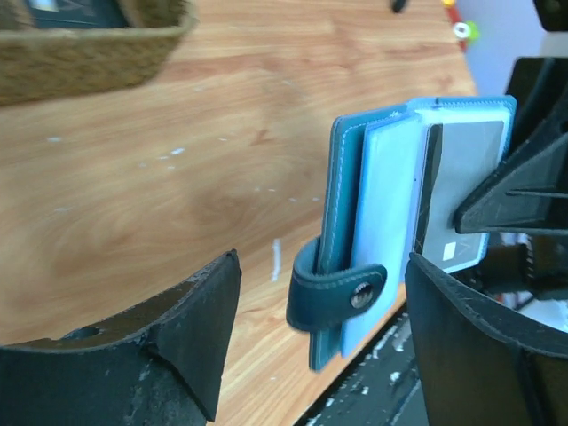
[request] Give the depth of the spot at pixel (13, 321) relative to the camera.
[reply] roughly 19.9 centimeters
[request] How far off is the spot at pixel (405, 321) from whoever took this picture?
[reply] roughly 38.2 centimeters
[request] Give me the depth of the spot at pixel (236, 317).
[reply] roughly 27.0 centimeters
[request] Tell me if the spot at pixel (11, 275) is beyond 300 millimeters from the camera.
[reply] nope
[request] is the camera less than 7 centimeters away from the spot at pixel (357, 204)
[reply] nope
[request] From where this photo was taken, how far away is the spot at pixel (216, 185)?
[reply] roughly 28.3 centimeters
